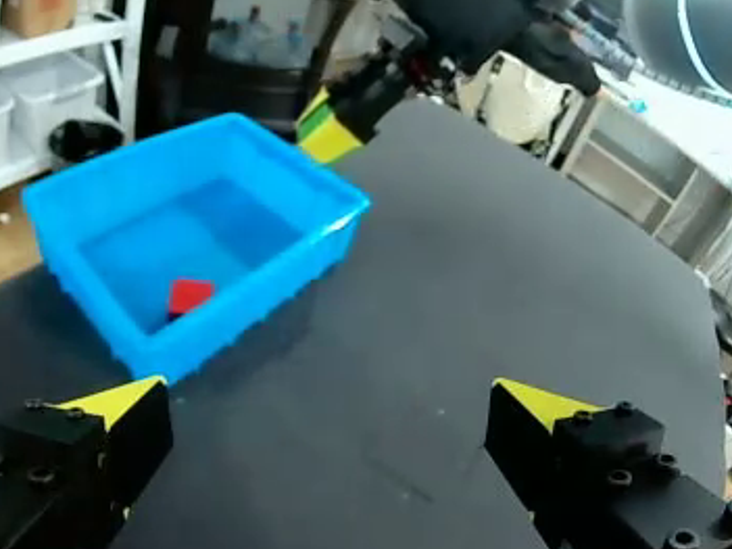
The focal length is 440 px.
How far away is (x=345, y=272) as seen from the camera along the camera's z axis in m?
0.401

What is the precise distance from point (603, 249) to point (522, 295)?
25.9 cm

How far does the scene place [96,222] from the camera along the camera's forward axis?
0.312 m

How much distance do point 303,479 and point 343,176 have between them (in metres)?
0.357

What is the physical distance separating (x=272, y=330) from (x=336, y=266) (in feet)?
0.328

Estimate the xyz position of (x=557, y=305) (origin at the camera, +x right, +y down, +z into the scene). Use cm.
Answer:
(22.1, 4.0, 47.4)

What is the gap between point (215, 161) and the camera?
40.5 centimetres

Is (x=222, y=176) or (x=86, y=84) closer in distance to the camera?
(x=222, y=176)

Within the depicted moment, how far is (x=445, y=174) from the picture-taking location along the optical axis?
1.986ft

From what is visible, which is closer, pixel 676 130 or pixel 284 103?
pixel 284 103

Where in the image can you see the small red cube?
(190, 299)

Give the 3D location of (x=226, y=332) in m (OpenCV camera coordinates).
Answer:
(-0.094, 0.041, 0.288)

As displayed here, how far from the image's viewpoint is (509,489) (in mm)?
293

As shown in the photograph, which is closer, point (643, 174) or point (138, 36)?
point (138, 36)

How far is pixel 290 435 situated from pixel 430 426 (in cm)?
10.4

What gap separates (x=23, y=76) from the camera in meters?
1.029

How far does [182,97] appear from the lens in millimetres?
1083

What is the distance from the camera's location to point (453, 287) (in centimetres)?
43.7

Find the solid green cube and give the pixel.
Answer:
[315,122]

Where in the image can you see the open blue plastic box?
(263, 307)
